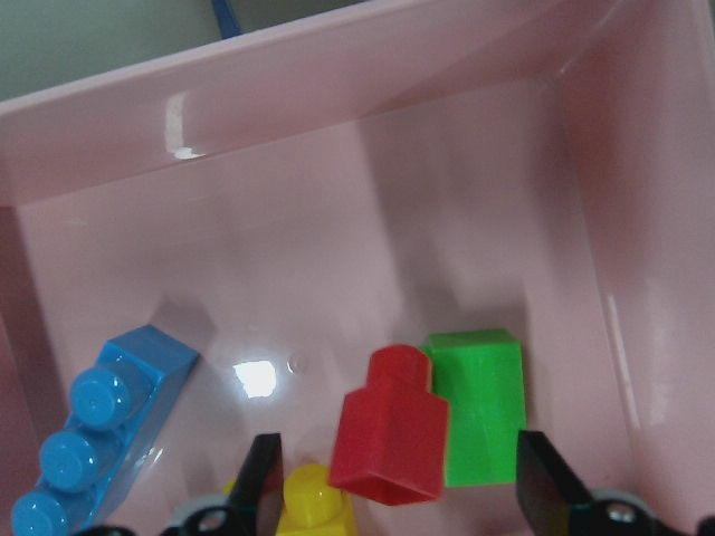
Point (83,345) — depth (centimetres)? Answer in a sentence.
Seen from the camera, point (83,345) lies at a depth of 27.1 cm.
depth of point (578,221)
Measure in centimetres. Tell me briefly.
Along the camera's viewing axis, point (578,221) is 25.1 cm out.
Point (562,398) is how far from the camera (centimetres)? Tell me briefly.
Along the camera's viewing axis, point (562,398) is 25.9 cm out.
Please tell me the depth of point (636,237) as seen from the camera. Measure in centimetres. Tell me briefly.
Point (636,237) is at a depth of 21.1 cm.
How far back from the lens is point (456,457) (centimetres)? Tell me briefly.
By my estimate, point (456,457) is 23.0 cm from the camera.
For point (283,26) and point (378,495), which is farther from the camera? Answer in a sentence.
Of point (283,26) and point (378,495), the one sitting further away is point (378,495).
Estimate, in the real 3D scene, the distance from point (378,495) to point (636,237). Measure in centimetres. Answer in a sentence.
A straight line from point (378,495) to point (636,237) would be 14.4 cm long.
